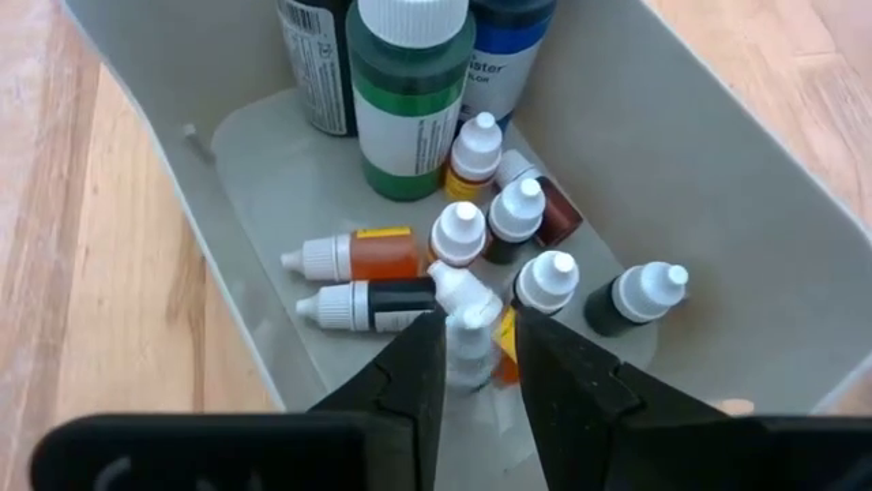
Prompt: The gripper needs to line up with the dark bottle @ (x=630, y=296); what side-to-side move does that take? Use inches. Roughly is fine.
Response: Right by 2 inches.

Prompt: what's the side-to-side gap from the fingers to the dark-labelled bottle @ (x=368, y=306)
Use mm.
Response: Left by 34 millimetres.

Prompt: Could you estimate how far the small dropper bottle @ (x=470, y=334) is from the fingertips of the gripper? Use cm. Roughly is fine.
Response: 2 centimetres.

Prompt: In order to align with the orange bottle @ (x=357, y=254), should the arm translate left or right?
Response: Left.

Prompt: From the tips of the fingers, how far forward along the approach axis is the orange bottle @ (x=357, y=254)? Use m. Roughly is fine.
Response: 0.05 metres.

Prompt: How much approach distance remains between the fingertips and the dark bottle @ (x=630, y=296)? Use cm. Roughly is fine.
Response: 3 centimetres.

